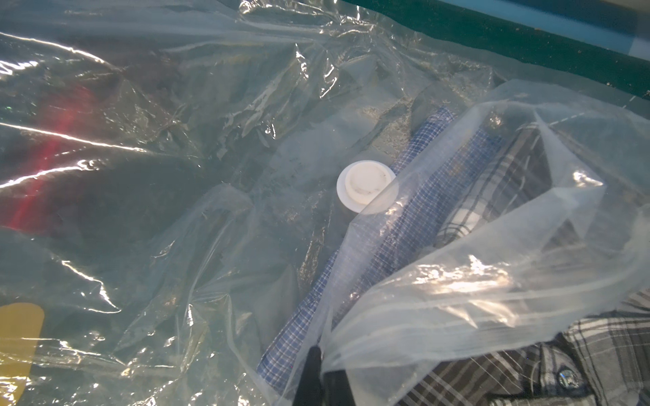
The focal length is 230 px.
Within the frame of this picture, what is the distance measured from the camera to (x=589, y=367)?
12.3 cm

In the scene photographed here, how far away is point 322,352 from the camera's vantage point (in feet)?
0.279

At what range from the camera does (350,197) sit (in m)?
0.164

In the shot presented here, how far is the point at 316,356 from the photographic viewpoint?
0.265ft

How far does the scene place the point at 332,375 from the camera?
72 mm
